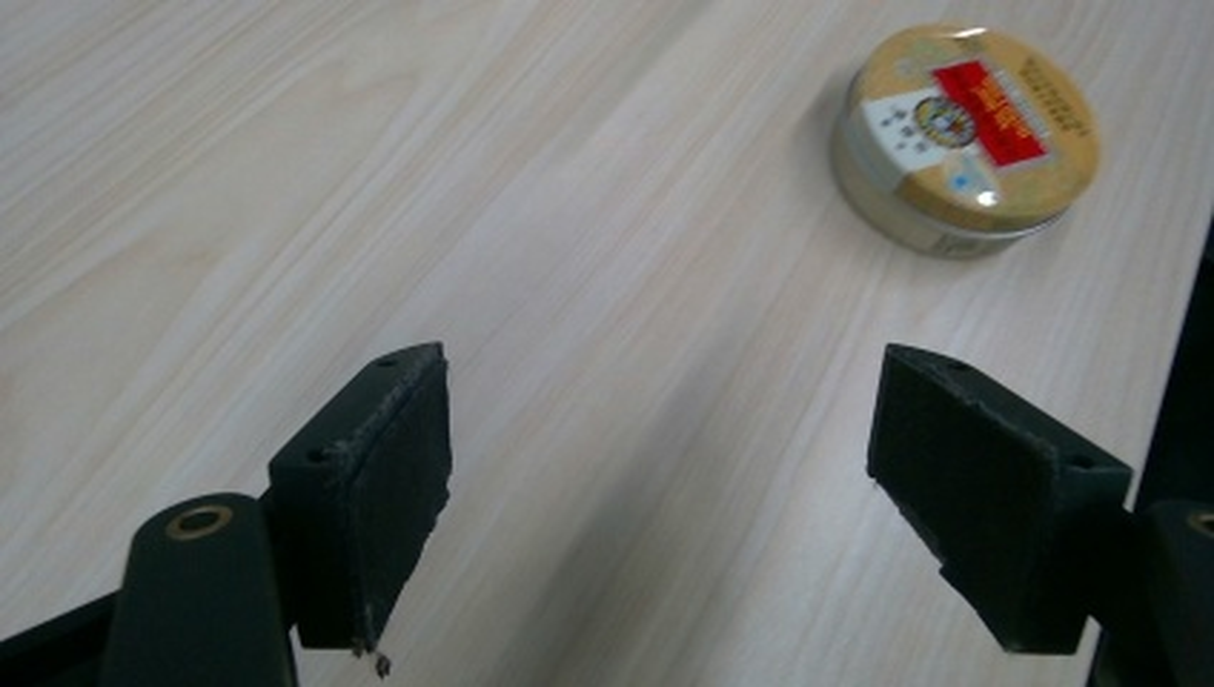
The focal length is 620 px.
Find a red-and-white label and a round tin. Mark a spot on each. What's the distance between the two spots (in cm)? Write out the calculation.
Red-and-white label: at (972, 87), depth ≈ 17.9 cm
Round tin: at (966, 141), depth ≈ 17.1 cm
Offset in the image plane ≈ 2.0 cm
Depth offset = 17.9 − 17.1 = 0.8 cm
Total distance = √(offset in the image plane² + depth offset²) = √(2.0² + 0.8²) = 2.2 cm
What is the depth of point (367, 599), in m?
0.070
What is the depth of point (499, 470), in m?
0.152
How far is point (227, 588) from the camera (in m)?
0.056
